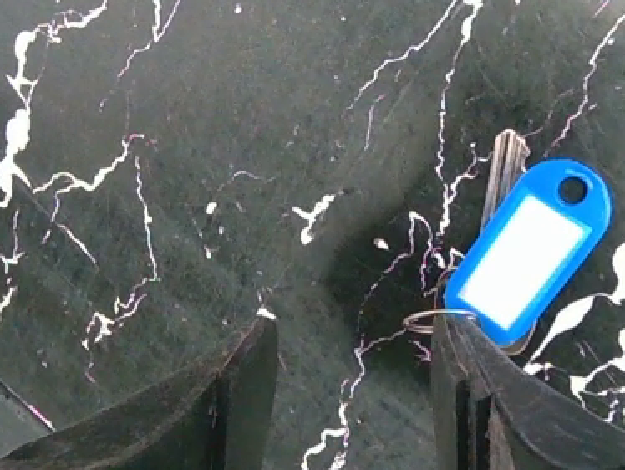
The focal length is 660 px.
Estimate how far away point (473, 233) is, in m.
0.156
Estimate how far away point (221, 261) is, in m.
0.185
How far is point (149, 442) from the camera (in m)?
0.076
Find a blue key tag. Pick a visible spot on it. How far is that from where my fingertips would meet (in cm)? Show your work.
Where the fingertips would meet: pixel (353, 328), depth ≈ 14.9 cm
Blue key tag: pixel (552, 218), depth ≈ 14.5 cm
Ahead = object depth − fingertip depth = 14.5 − 14.9 = -0.4 cm
Right of the fingertips ≈ 4.4 cm
Down from the fingertips ≈ -2.5 cm
Distance = √(ahead² + right² + down²) = √((-0.4)² + 4.4² + (-2.5)²) = 5.1 cm
